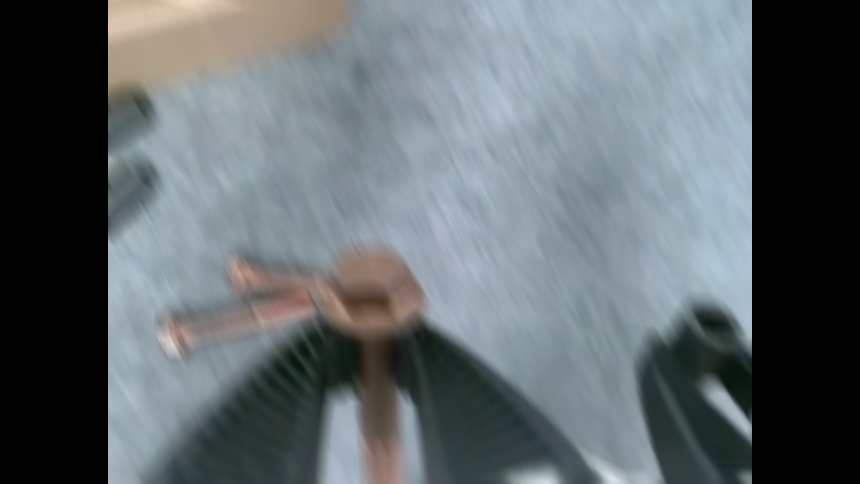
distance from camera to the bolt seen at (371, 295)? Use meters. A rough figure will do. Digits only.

0.11

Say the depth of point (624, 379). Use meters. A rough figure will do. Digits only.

0.34

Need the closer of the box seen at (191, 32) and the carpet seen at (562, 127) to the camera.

box

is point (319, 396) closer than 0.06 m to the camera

no

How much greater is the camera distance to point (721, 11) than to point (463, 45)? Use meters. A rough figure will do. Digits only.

0.06

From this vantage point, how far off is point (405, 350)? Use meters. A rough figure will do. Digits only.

0.11

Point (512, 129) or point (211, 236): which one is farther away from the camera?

point (512, 129)

